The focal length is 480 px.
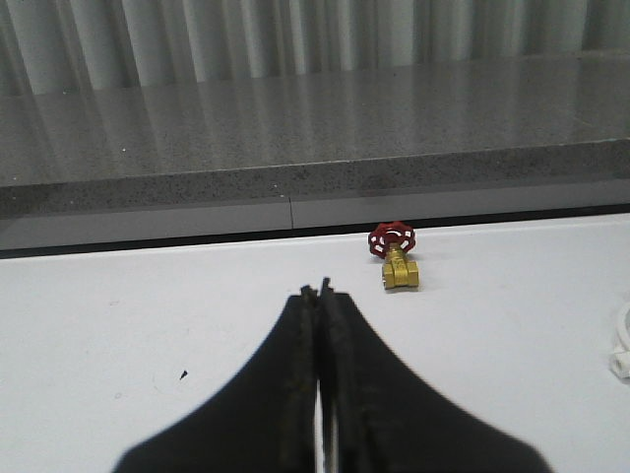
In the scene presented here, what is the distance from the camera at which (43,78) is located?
1103 mm

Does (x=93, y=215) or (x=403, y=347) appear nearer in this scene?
(x=403, y=347)

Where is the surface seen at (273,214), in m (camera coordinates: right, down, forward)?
(-0.053, 0.000, 0.601)

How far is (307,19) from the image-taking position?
1026 millimetres

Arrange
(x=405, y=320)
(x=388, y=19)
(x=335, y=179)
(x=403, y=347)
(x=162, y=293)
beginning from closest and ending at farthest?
(x=403, y=347), (x=405, y=320), (x=162, y=293), (x=335, y=179), (x=388, y=19)

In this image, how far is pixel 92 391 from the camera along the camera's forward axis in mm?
391

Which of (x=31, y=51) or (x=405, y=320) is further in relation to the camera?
(x=31, y=51)

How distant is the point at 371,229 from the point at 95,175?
0.34m

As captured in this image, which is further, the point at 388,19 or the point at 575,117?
the point at 388,19

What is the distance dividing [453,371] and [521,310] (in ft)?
0.35

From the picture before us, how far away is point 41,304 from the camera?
20.19 inches

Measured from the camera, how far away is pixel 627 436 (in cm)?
31.6

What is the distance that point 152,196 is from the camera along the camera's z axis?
58.1 centimetres

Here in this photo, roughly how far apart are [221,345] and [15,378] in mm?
174

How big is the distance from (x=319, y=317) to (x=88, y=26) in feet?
3.75

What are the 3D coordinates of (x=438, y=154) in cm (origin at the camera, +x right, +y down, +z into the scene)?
(14.2, -7.0, 55.9)

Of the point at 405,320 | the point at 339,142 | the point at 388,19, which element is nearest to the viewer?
the point at 405,320

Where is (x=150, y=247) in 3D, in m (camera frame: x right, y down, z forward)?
(-0.212, 0.043, 0.621)

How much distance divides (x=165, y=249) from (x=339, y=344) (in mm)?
548

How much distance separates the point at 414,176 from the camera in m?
0.57

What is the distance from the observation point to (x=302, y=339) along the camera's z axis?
0.10m

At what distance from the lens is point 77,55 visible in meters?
1.11

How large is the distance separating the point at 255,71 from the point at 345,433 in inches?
44.65
